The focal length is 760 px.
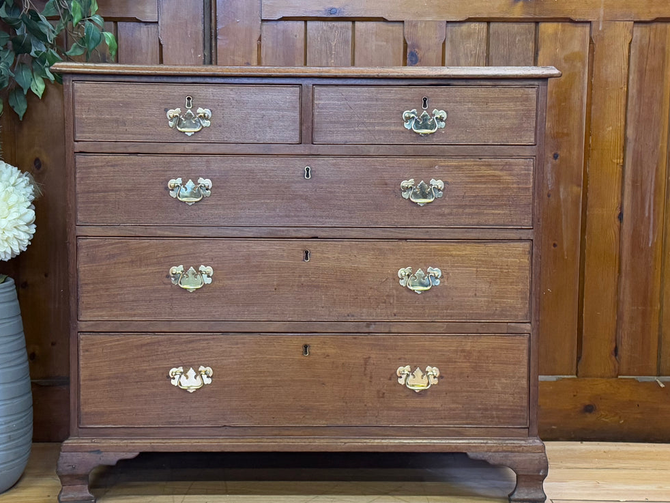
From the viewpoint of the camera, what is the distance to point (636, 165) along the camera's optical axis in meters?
2.23

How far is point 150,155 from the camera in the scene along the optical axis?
169cm

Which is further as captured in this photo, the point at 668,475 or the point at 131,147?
the point at 668,475

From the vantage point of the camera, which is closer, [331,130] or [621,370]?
[331,130]

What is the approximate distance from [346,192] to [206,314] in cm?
42

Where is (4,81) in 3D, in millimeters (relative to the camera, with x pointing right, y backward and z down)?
(-833, -1891, -428)

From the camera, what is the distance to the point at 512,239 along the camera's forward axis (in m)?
1.75

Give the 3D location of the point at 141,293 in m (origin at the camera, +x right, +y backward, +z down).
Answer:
(-0.44, -1.72, 0.09)

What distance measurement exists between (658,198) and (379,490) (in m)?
1.16

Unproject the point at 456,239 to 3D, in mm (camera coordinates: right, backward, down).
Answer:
(275, -1745, -28)

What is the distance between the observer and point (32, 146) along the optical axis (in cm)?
213

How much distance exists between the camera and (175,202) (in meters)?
1.71

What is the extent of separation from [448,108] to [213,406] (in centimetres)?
86

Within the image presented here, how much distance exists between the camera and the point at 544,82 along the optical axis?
1723 millimetres

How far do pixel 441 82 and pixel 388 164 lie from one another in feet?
0.70

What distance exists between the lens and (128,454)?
1746 mm

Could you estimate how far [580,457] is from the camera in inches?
85.2

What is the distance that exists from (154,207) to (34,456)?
88 cm

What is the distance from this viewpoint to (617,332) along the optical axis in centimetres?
228

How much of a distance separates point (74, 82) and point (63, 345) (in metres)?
0.86

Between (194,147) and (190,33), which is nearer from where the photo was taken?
(194,147)
